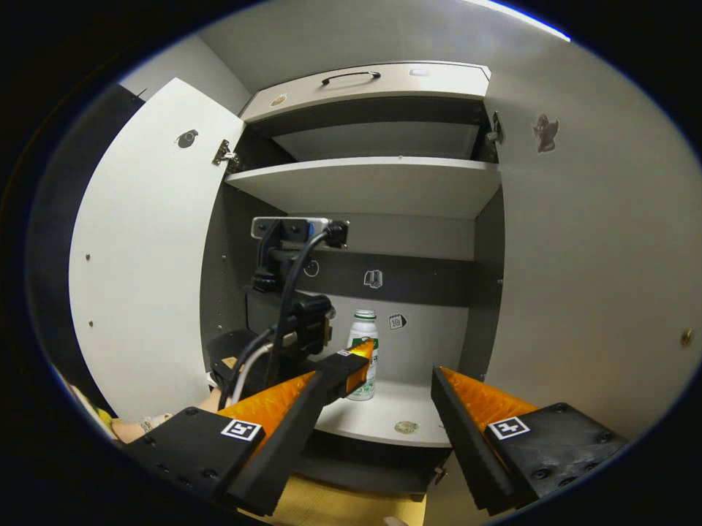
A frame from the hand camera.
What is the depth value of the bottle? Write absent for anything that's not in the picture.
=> Estimated at 379 mm.
